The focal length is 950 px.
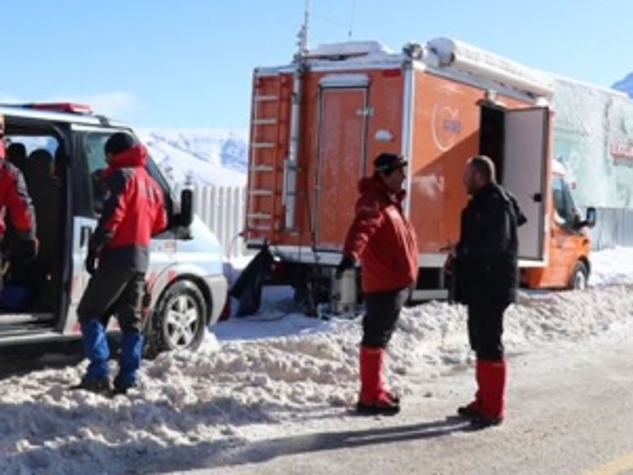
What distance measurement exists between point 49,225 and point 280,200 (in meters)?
4.44

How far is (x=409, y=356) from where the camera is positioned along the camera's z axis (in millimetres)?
8781

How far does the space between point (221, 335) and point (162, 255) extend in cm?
233

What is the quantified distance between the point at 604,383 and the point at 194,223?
3.76 m

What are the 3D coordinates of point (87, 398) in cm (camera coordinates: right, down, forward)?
(-147, 103, 609)

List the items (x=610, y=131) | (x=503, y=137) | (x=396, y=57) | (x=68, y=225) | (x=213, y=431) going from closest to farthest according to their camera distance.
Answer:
(x=213, y=431), (x=68, y=225), (x=396, y=57), (x=503, y=137), (x=610, y=131)

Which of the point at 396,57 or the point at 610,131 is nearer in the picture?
the point at 396,57

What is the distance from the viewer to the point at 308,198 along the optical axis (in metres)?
11.4

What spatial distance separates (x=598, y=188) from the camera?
1328 inches

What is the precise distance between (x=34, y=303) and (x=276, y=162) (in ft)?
15.7

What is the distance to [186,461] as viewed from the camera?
5358 millimetres

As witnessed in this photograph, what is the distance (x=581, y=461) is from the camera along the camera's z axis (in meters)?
5.75

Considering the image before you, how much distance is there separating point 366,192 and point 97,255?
1883 millimetres

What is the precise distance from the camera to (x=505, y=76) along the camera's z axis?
41.2 ft

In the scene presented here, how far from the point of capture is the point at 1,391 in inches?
262

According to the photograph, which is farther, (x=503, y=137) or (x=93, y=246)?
(x=503, y=137)

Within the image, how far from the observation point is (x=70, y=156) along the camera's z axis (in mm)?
7147

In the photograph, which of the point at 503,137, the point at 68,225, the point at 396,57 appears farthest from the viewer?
the point at 503,137

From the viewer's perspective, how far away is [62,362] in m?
7.83

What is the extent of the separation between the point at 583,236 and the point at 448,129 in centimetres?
494

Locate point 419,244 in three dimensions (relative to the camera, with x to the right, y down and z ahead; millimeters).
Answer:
(1184, 82, 11100)

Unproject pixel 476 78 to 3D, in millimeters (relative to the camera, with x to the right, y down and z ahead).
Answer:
(2005, -2001, 12065)
